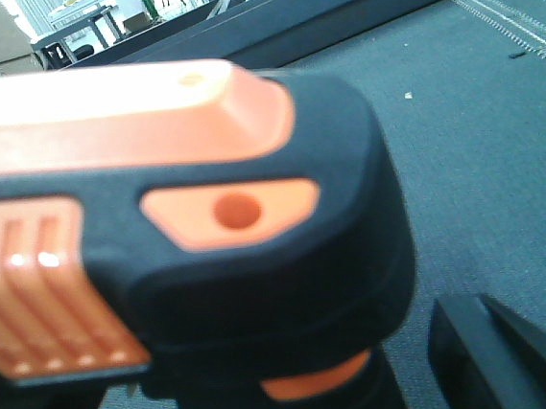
Input: Need to know if the spot at pixel (304, 21) is further from the camera than the spot at pixel (284, 109).
Output: yes
Input: Please report the distance between the lens and the spot at pixel (466, 241). Use cm. A rough figure will do. Digits only.
Output: 25
Input: Along the viewing direction, how far away is the spot at pixel (185, 339) in cm? A rough figure will do. Digits only.
Output: 6
Input: Distance of the spot at pixel (185, 339) relative to the spot at pixel (475, 219) in cm? A rough figure will do. Digits only.
Output: 24
Input: How far away does the spot at pixel (498, 54) sit from the point where this was shot in cm? A rough figure will do. Digits only.
Output: 40
Input: What's the range from the camera to the spot at pixel (475, 219) in cm? A rough figure will do. Digits only.
Output: 26
